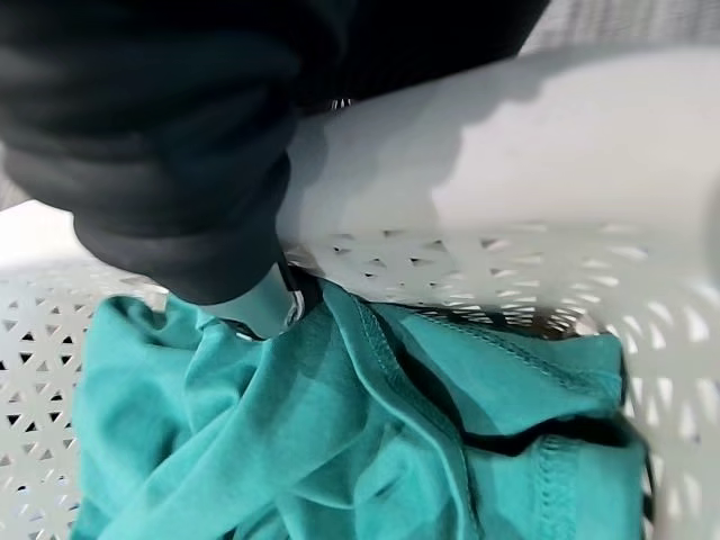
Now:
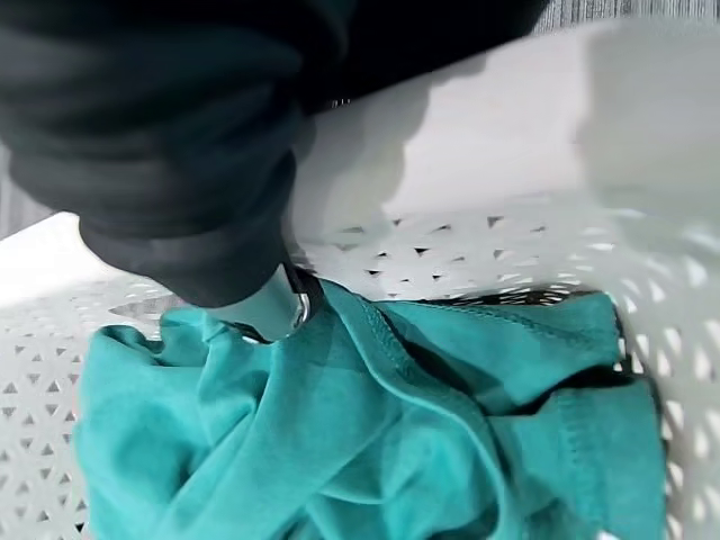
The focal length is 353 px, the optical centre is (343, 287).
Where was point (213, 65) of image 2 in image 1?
on the gripper
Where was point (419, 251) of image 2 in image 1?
moved
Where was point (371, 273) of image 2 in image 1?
moved
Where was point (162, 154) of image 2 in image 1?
on the gripper
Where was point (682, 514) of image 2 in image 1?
out of view
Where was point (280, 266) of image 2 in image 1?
on the gripper
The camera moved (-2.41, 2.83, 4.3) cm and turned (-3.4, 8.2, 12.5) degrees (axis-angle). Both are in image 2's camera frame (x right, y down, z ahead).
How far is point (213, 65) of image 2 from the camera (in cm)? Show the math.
Same point in image 1: it moves with the camera, so can't triangulate
Depth ~ 4.6 cm
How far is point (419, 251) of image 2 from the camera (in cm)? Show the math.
Same point in image 1: it moved, so can't triangulate
Depth ~ 9.7 cm
